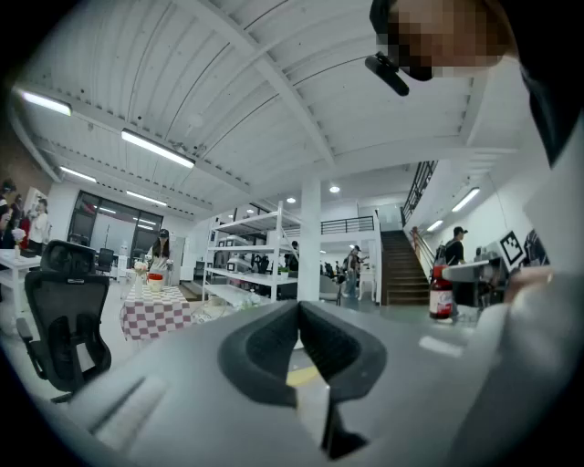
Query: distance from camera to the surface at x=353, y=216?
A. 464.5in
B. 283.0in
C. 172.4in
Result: B.
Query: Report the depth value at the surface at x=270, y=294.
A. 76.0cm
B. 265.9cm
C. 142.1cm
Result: B.
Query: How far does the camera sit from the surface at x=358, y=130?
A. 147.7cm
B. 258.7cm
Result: A.
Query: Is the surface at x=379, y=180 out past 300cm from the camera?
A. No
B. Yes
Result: B.
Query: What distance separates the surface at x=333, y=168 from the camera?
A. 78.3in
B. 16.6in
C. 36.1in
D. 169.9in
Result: A.
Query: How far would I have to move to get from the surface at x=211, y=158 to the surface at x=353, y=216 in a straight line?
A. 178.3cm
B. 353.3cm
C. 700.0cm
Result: C.
